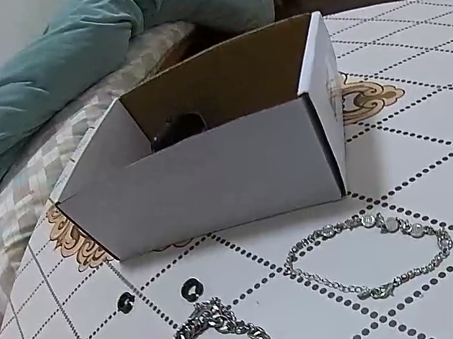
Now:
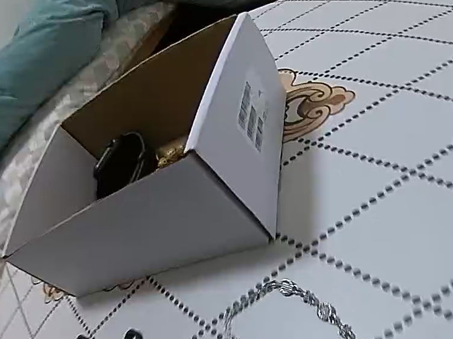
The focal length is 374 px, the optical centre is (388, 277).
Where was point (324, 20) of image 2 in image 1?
[365, 35]
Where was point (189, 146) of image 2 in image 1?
[302, 90]
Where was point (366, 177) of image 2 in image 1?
[423, 151]
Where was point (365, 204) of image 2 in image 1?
[426, 169]
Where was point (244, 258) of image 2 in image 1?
[314, 212]
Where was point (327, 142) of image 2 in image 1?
[385, 125]
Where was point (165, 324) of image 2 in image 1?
[229, 272]
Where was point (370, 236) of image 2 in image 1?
[433, 192]
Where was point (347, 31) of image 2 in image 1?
[388, 44]
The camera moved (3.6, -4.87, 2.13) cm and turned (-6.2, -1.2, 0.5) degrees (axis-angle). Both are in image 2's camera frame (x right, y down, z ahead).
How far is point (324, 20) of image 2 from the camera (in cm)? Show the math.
In image 1: (365, 35)
Lens distortion: too large to triangulate
Estimated depth: about 26.1 cm
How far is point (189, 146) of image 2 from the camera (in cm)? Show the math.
In image 1: (302, 90)
Lens distortion: too large to triangulate
Estimated depth: about 11.4 cm
